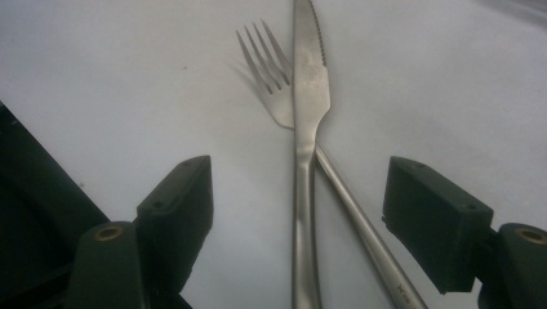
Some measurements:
**does the fork near (266, 63) sit further than 300 mm away from the lens**
no

**The knife near (308, 116) further away than the spot at (58, 36)?**
no

**I'd like the distance from the camera to the spot at (517, 149). A rough figure will do.**
Roughly 143 mm from the viewpoint.

**Determine whether the spot at (476, 80) is positioned at a distance of less than 100 mm from the camera.**
no

**Depth estimate for the spot at (183, 250), please. A rough figure will do.**
73 mm from the camera.

